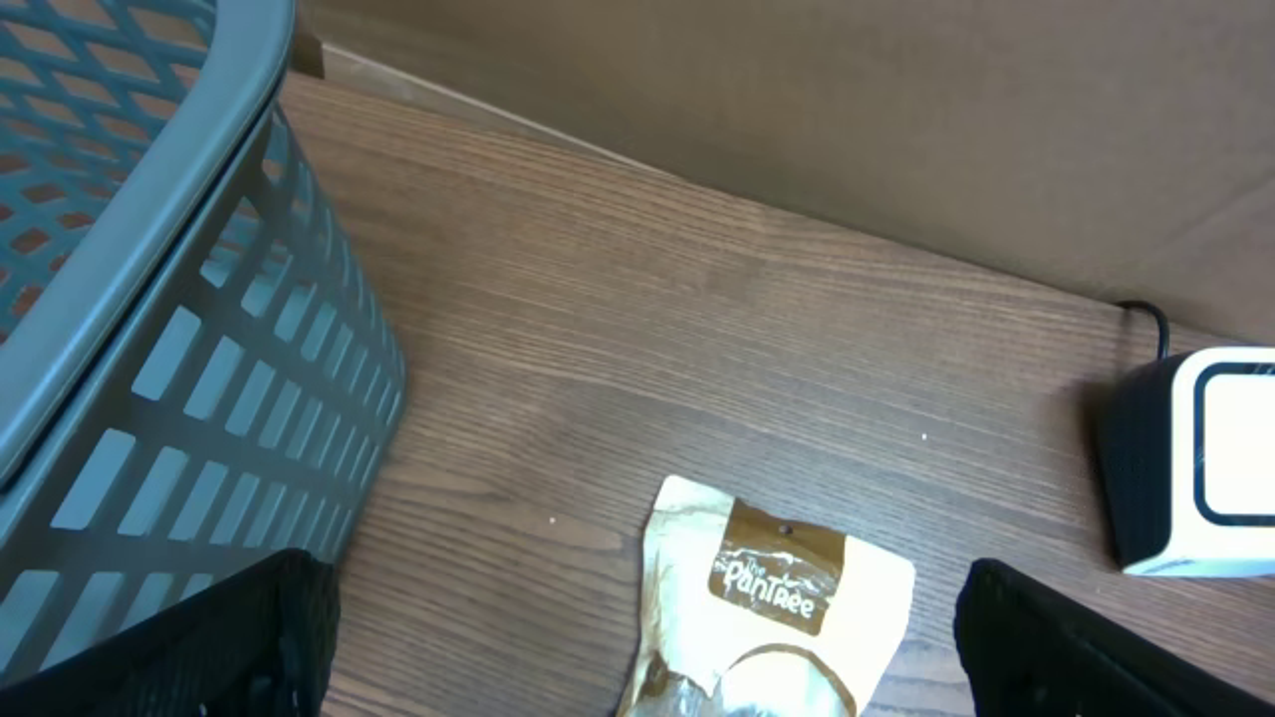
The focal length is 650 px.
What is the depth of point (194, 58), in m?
0.249
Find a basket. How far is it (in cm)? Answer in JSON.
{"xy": [202, 357], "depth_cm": 18.5}
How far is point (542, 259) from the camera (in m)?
0.458
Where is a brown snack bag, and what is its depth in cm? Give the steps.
Pixel: (777, 598)
Endpoints: (642, 595), (904, 634)
Size in the image = sqrt((904 - 642)**2 + (634 - 595)**2) = 265 px
Real size ~ 14.9 cm
Depth = focal length * real size / size in the image = 650 * 14.9 / 265 = 36.5 cm
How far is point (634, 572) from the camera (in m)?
0.383
